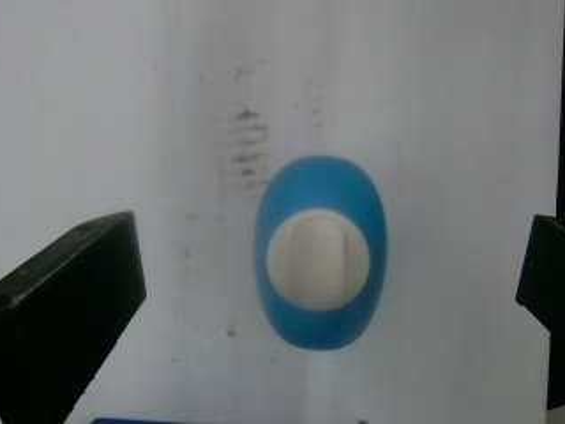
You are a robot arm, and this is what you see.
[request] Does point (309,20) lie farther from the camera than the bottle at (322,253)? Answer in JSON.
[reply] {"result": true}
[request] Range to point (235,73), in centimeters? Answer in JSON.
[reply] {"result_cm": 30.4}
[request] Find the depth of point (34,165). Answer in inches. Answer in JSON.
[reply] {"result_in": 13.0}
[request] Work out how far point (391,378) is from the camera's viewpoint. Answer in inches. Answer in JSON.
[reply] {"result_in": 12.2}
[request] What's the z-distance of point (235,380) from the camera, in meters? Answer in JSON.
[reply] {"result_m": 0.326}
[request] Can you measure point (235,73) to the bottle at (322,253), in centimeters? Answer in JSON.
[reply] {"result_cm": 23.2}
